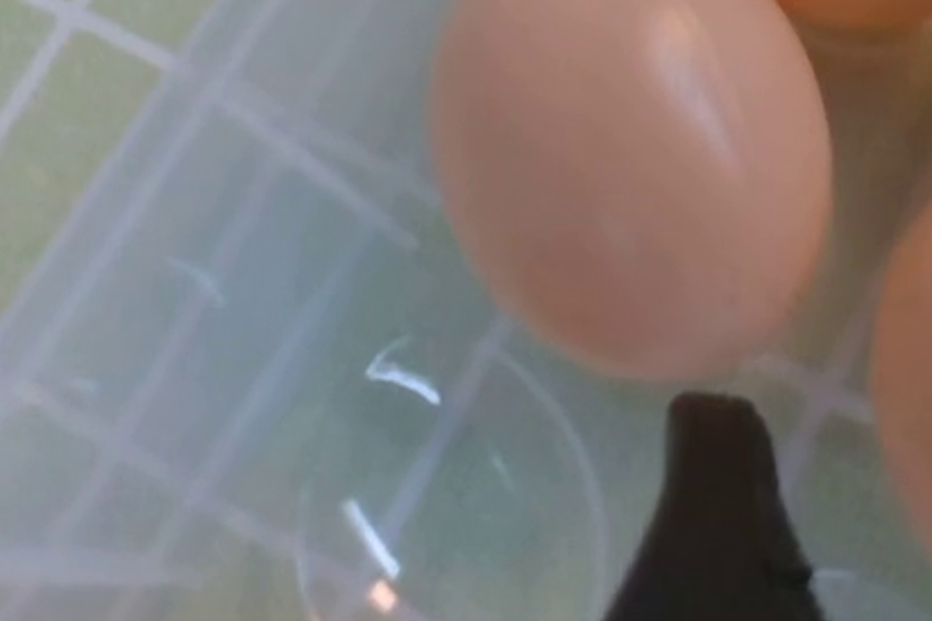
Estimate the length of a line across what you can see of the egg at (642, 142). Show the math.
Actual span: about 4.1 cm
Edges: (434, 142), (828, 142)
Span in the image = 828 - 434 = 394 px
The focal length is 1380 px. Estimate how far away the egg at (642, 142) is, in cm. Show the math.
Depth = focal length * actual span / span in the image = 1380 * 4.1 / 394 = 14.4 cm
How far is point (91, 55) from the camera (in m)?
0.199
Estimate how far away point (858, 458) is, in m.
0.165
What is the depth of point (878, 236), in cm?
17.0
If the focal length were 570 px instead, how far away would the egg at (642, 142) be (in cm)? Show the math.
Depth = focal length * actual span / span in the image = 570 * 4.1 / 394 = 5.9 cm
